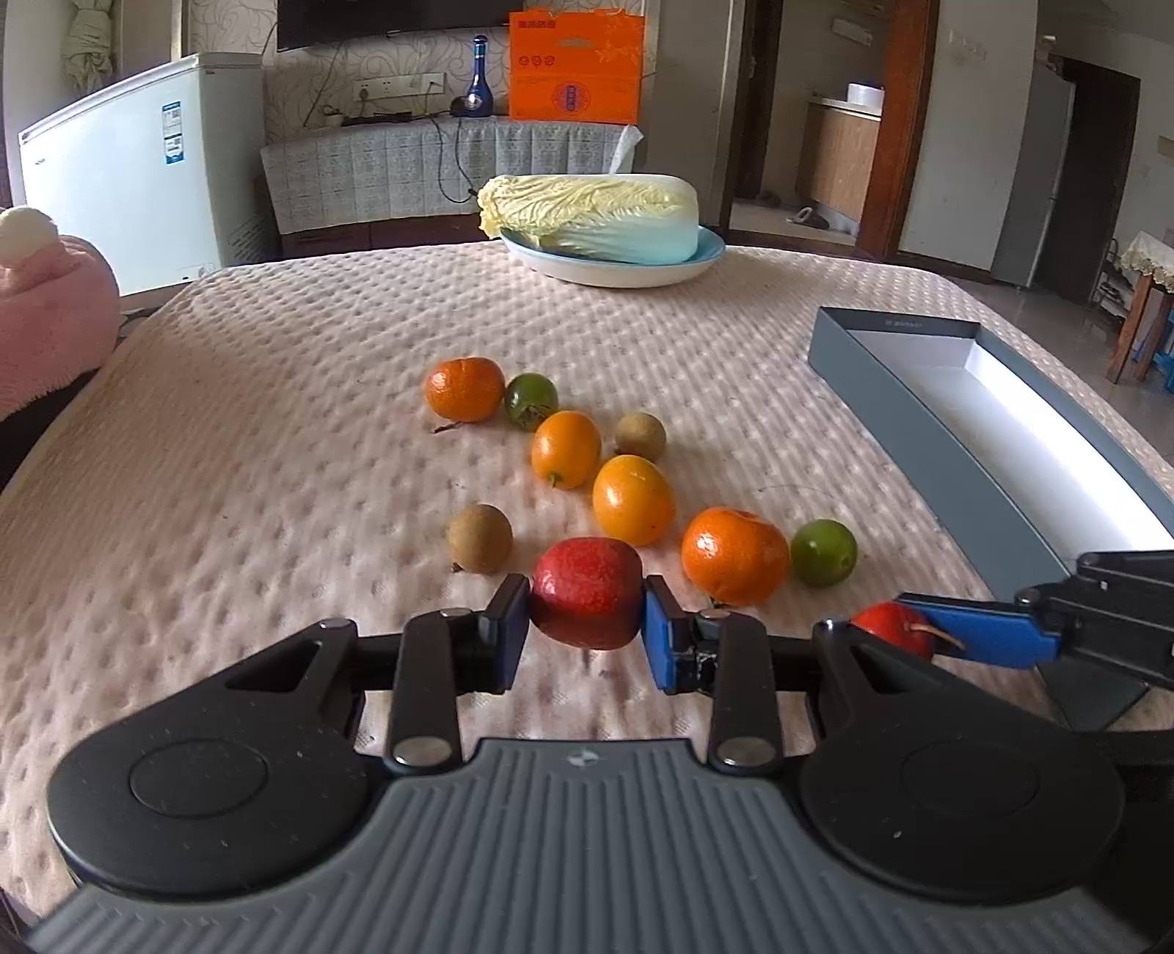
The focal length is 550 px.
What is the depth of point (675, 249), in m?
0.44
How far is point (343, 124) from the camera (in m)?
1.62
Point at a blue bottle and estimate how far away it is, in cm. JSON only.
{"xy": [478, 100], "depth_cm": 156.5}
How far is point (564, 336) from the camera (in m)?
0.36
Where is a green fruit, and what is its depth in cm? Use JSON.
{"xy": [821, 548], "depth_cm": 19.3}
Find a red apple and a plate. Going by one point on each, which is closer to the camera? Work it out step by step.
Red apple: pixel (588, 581), depth ≈ 13.7 cm
Plate: pixel (560, 266), depth ≈ 40.3 cm
Depths: 13.7 < 40.3
Answer: red apple
